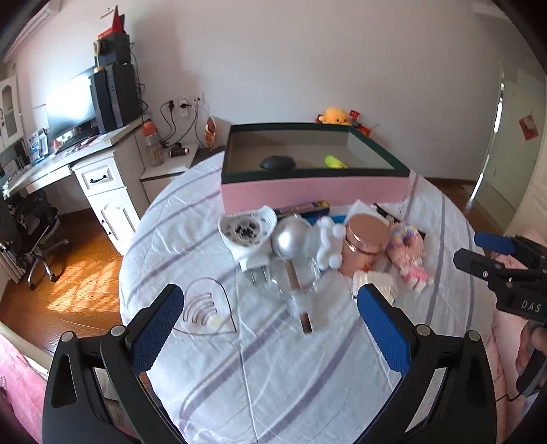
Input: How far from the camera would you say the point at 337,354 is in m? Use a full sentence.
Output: The point at 337,354 lies at roughly 0.140 metres from the camera.
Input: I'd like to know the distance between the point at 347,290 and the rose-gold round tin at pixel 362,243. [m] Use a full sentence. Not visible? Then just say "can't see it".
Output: Taking depth into account, the point at 347,290 and the rose-gold round tin at pixel 362,243 are 0.050 metres apart.
